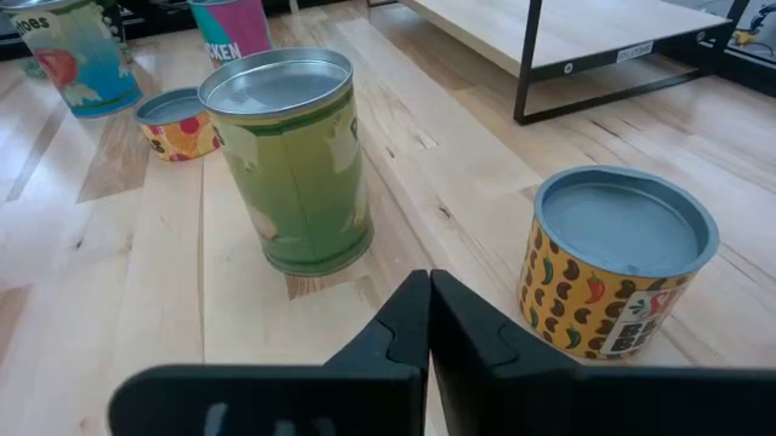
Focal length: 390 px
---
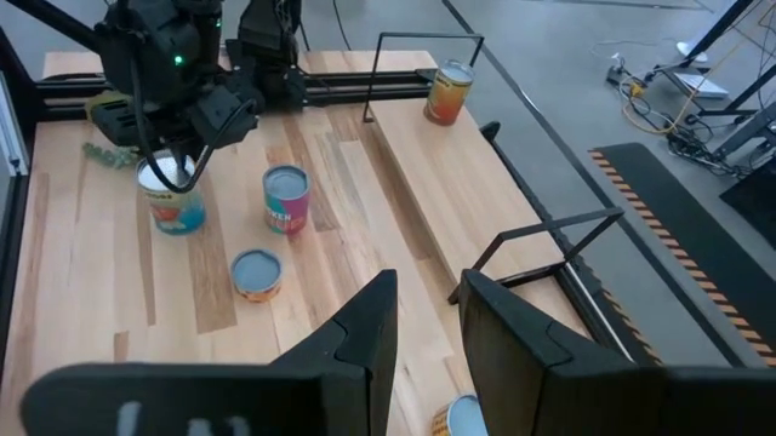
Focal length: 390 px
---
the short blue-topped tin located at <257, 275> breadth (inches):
2.4
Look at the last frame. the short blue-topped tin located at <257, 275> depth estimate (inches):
20.3
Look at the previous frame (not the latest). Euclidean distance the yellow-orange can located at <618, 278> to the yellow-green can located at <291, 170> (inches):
5.3
